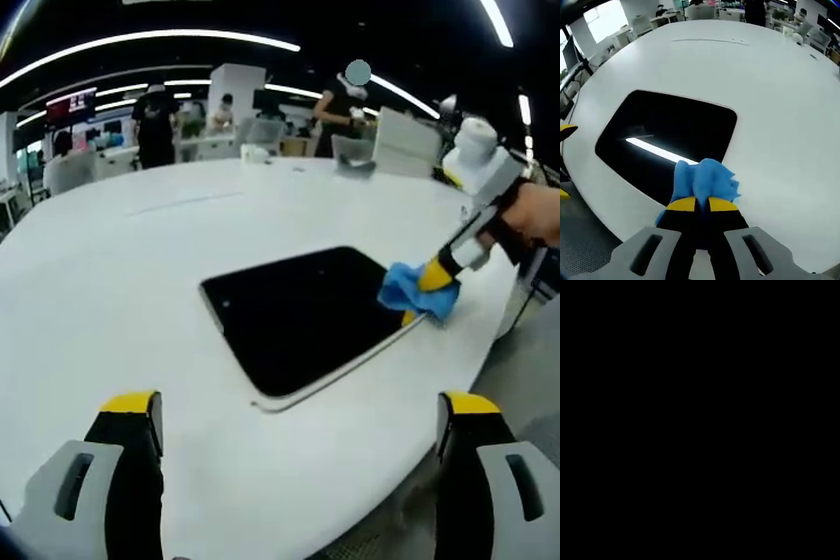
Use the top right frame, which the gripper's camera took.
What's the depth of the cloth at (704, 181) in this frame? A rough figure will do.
11 cm
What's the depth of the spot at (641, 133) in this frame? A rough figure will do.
18 cm
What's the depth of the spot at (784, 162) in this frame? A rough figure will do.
14 cm
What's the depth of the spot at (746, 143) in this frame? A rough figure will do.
16 cm
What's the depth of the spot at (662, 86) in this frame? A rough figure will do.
23 cm
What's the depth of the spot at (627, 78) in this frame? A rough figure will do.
27 cm
